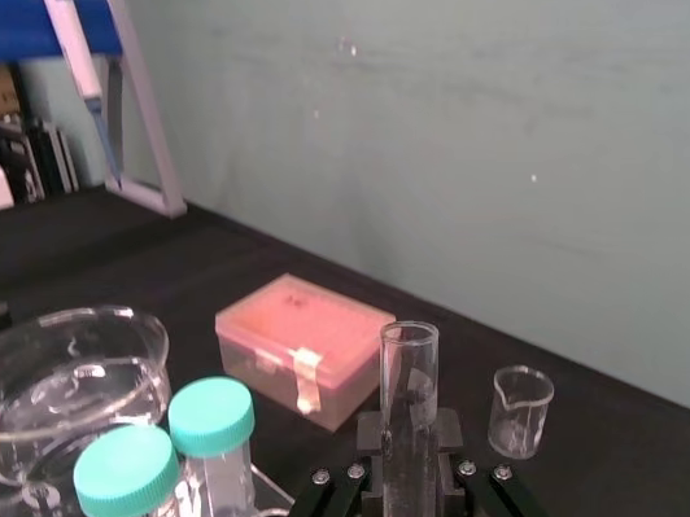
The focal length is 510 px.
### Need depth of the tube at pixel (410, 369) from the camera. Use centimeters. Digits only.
15

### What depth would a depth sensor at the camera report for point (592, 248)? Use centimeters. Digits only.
67

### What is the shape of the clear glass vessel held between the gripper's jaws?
It is a tall, narrow cylinder.

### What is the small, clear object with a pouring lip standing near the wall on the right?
A small beaker

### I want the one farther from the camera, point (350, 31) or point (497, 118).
point (350, 31)

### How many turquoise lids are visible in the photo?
Two lids

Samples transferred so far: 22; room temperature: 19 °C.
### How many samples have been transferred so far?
22 samples

